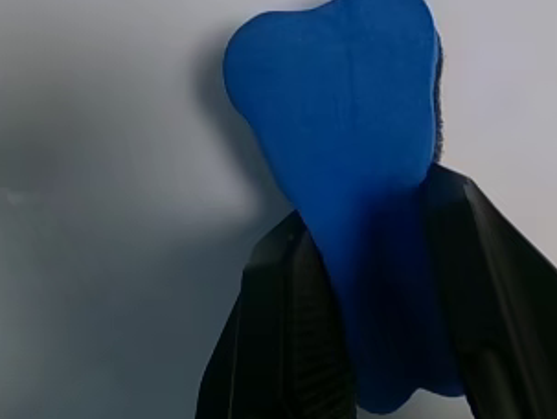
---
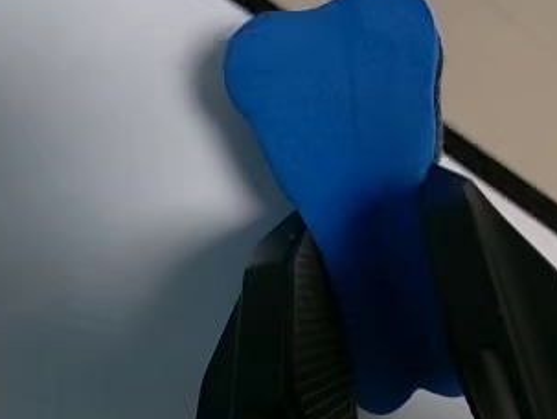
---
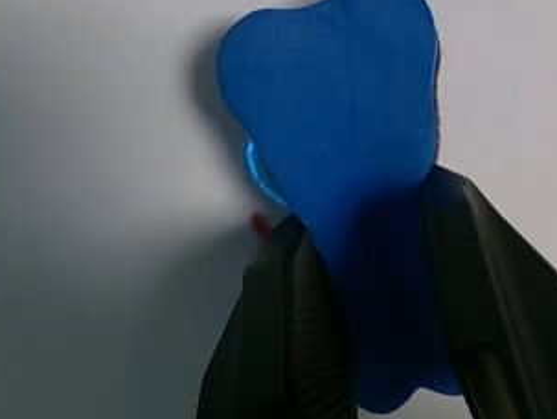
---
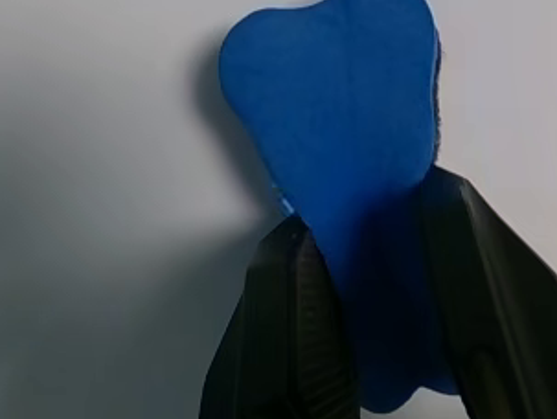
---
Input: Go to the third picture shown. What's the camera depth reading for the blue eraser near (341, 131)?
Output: 0.13 m
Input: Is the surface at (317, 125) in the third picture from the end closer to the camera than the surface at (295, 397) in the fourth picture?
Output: No
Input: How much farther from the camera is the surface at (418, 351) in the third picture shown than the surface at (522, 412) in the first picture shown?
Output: 0.05 m
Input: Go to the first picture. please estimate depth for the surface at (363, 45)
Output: 0.13 m
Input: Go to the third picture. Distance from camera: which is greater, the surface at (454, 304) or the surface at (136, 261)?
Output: The surface at (136, 261)
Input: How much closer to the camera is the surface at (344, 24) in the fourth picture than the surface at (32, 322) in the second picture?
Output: 0.03 m
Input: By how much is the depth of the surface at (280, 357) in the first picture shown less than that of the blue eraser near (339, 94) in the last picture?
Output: 0.03 m
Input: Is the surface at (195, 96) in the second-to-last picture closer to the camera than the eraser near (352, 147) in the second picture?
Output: No
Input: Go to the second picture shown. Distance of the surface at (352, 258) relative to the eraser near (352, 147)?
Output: 0.02 m
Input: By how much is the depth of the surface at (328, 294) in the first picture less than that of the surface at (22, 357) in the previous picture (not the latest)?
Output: 0.06 m
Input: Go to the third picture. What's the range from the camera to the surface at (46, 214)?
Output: 0.17 m
